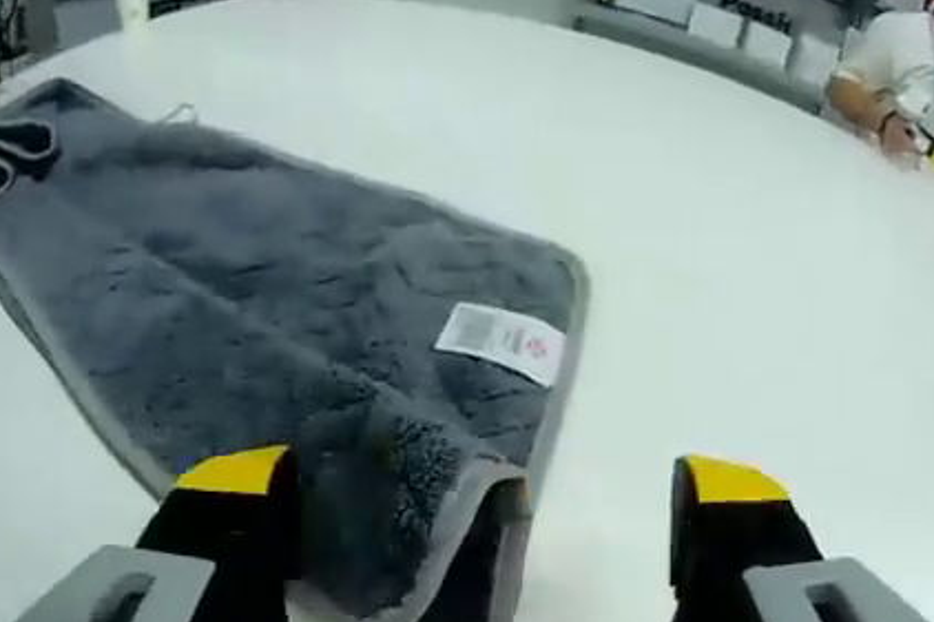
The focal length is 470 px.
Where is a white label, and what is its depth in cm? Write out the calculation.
Pixel: (519, 341)
Edge pixels: (450, 321), (561, 360)
Apparent size = sqrt((561 - 450)^2 + (360 - 321)^2) = 118 px
Actual size: about 5.0 cm
Depth = focal length * actual size / apparent size = 470 * 5.0 / 118 = 19.9 cm
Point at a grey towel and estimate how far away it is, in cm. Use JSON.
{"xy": [224, 293], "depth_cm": 18.5}
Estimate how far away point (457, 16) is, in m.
0.831
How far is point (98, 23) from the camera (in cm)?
169.2
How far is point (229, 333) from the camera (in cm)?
16.3
